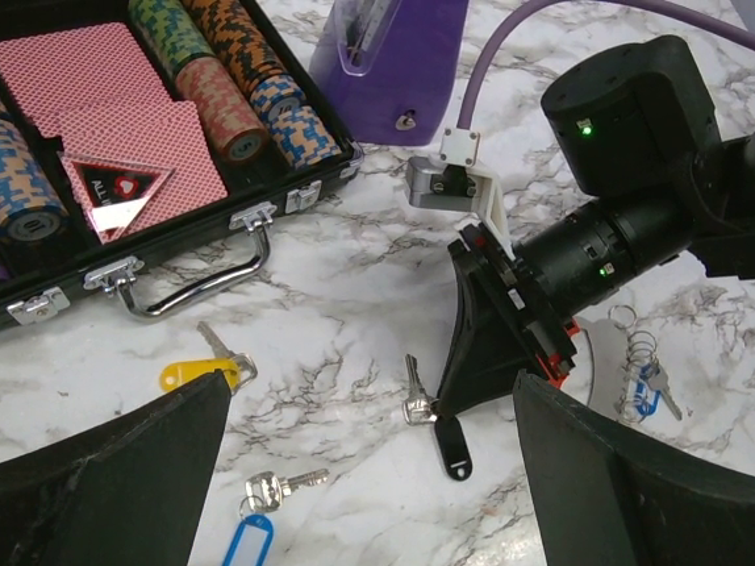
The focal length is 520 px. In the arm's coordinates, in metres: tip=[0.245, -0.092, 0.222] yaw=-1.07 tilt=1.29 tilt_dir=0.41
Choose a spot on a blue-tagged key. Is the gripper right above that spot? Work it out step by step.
Blue-tagged key: pixel (246, 565)
Spot straight below the gripper: (284, 471)
Gap right in the image ~ -0.019 m
Gap up in the image ~ -0.055 m
Image right, in the arm's axes = (cos(yaw), sin(yaw)) = (cos(-1.07), sin(-1.07)) = (0.480, -0.877)
Image up, in the arm's axes = (-sin(yaw), cos(yaw)) = (0.877, 0.480)
Move = gap right * image right + gap up * image up = -0.019 * (0.480, -0.877) + (-0.055) * (0.877, 0.480) = (-0.057, -0.010) m
Target = tip + move = (0.245, -0.092) + (-0.057, -0.010) = (0.188, -0.102) m
Length of the move = sqrt((-0.057)**2 + (-0.010)**2) = 0.058 m
Lined up (within 0.02 m)? 0.058 >= 0.02, so no
